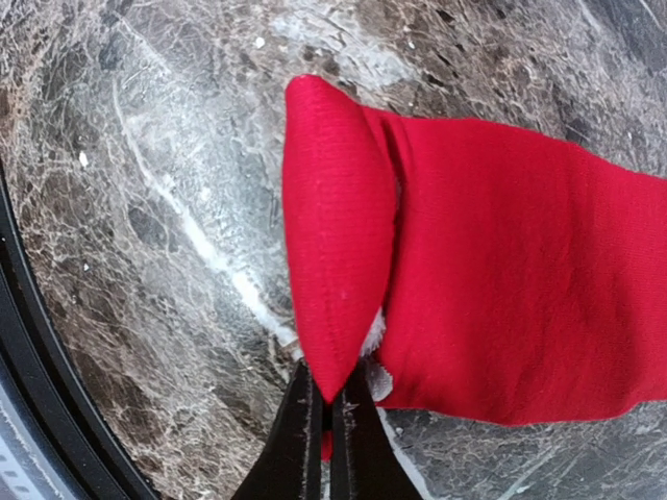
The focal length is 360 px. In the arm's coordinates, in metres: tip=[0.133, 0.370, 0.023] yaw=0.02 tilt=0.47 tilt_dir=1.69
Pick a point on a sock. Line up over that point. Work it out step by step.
Sock: at (521, 281)
Spot straight below the gripper: (330, 353)
Error right in the picture: about 0.048 m
Error up in the picture: about 0.021 m
Picture right, in the arm's axes = (cos(yaw), sin(yaw)) = (cos(0.02), sin(0.02)) = (1.000, 0.020)
Picture up, in the arm's axes = (-sin(yaw), cos(yaw)) = (-0.020, 1.000)
Move = error right * picture right + error up * picture up = 0.048 * (1.000, 0.020) + 0.021 * (-0.020, 1.000) = (0.048, 0.022) m
Target = tip + move = (0.133, 0.370) + (0.048, 0.022) = (0.181, 0.392) m
Distance to move = sqrt(0.048^2 + 0.022^2) = 0.053 m
Already lined up (within 0.02 m)? 0.053 >= 0.02, so no
